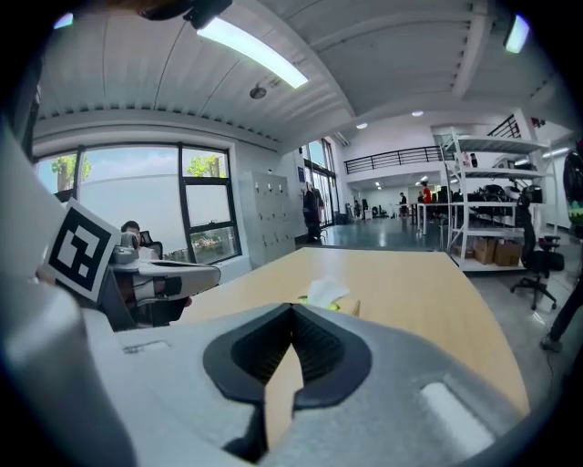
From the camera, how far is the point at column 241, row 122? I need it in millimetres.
Roughly 1902 millimetres.
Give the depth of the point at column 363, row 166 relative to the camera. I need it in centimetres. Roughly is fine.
Roughly 411 centimetres.
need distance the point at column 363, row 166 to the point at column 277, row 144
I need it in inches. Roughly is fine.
Roughly 121 inches.
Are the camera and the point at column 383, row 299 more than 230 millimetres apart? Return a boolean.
True
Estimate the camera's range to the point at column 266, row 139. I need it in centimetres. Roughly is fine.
Roughly 255 centimetres.
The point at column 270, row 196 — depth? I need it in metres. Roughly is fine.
Roughly 2.24 metres.
